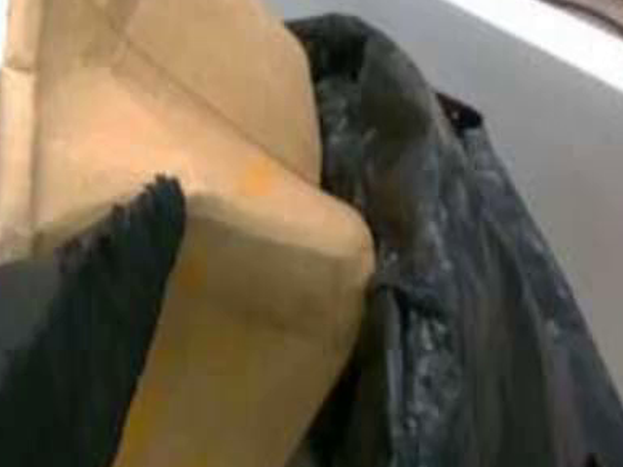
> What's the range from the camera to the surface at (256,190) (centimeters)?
14.6cm from the camera.
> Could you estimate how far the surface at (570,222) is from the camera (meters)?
Depth: 0.432m.
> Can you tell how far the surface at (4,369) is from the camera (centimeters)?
Around 8.8cm.
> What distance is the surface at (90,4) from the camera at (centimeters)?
Around 15.1cm.
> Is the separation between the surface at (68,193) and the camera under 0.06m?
no
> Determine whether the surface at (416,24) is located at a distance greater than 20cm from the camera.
yes
